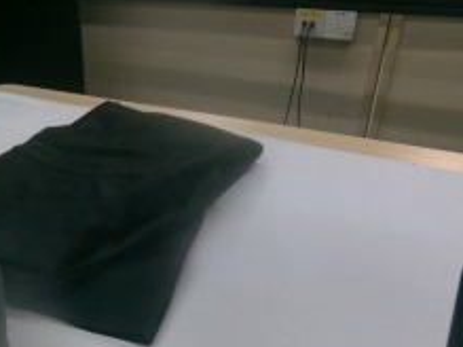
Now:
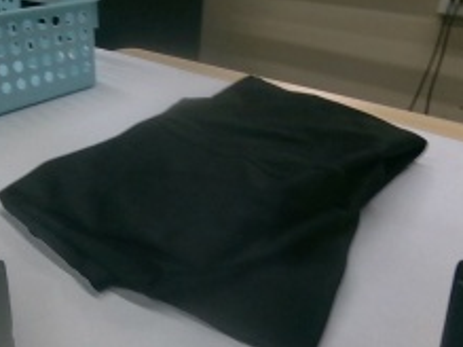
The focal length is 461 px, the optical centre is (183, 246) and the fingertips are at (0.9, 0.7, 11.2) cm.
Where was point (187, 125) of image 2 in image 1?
[48, 151]
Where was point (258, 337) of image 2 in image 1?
[107, 326]
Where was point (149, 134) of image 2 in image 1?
[12, 162]
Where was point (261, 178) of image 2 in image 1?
[110, 190]
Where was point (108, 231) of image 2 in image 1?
out of view
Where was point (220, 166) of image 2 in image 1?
[76, 183]
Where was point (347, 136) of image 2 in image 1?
[189, 146]
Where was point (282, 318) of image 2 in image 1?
[127, 307]
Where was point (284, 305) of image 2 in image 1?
[129, 296]
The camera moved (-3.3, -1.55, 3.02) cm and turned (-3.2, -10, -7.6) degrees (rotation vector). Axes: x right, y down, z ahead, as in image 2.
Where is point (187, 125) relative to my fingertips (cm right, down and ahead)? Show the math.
Match in image 1: (48, 151)
Lens distortion: small
With the camera's turn undone = (48, 151) rotated by (3.2, 10, 7.6) degrees = (145, 116)
Disparity in x = 145 - 187 = -42 px
Pixels from centre = 145 - 183 = -38 px
Depth = (focal length * move right - pixels from centre * move ahead) / disparity = (461 * (-3.3) - (-38) * 3.02) / (-42) = (-1521.3 - (-114.76)) / (-42) = -1406.54 / (-42) = 33.5 cm
Right of the camera = (x - centre x) * depth / focal length = (187 - 183) * 33.5 / 461 = 0.3 cm
Down from the camera = (y - centre y) * depth / focal length = (125 - 246) * 33.5 / 461 = -8.8 cm
From the fingertips = (right, down, depth) - fingertips = (0.3, -8.8, 33.5) - (0.9, 0.7, 11.2) = (-0.6, -9.5, 22.3) cm
Between the fingers? no
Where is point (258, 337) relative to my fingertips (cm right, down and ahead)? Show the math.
Match in image 1: (107, 326)
Lens distortion: small
With the camera's turn undone = (107, 326) rotated by (3.2, 10, 7.6) degrees = (180, 294)
Disparity in x = 180 - 258 = -78 px
Pixels from centre = 180 - 183 = -3 px
Depth = (focal length * move right - pixels from centre * move ahead) / disparity = (461 * (-3.3) - (-3) * 3.02) / (-78) = (-1521.3 - (-9.06)) / (-78) = -1512.24 / (-78) = 19.4 cm
Right of the camera = (x - centre x) * depth / focal length = (258 - 183) * 19.4 / 461 = 3.2 cm
Down from the camera = (y - centre y) * depth / focal length = (337 - 246) * 19.4 / 461 = 3.8 cm
From the fingertips = (right, down, depth) - fingertips = (3.2, 3.8, 19.4) - (0.9, 0.7, 11.2) = (2.3, 3.1, 8.2) cm
Between the fingers? no
